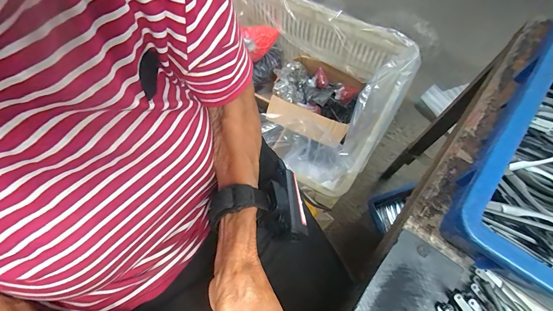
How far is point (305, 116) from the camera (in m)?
0.807
